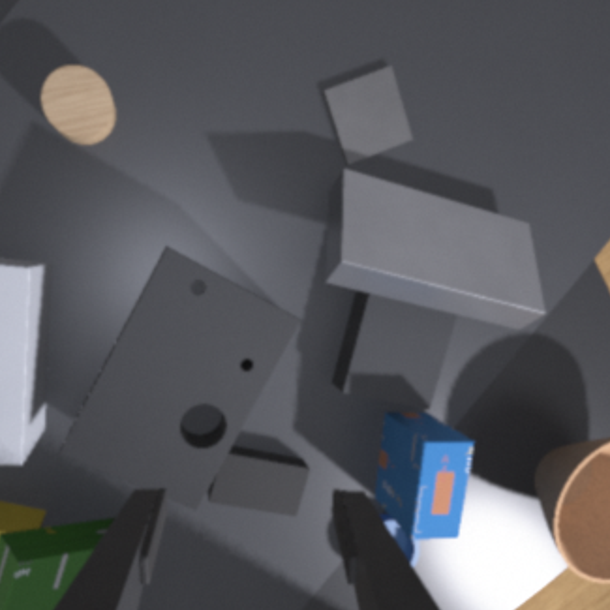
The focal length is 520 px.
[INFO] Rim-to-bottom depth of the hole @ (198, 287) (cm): 0.4
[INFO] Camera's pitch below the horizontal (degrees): 73
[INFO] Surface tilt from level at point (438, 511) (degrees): 0
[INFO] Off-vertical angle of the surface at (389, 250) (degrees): 55
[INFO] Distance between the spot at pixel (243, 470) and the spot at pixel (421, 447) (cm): 11.5
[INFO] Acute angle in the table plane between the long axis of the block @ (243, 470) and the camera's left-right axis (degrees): 16
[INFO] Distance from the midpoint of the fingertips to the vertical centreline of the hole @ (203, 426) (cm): 4.4
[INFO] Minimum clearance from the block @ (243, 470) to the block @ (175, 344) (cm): 0.8
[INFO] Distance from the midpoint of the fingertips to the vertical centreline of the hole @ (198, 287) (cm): 3.5
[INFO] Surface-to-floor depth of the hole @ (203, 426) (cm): 2.3
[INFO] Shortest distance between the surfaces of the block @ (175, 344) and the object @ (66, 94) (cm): 7.2
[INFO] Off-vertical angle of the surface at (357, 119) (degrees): 90
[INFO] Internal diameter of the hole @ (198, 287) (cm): 0.9
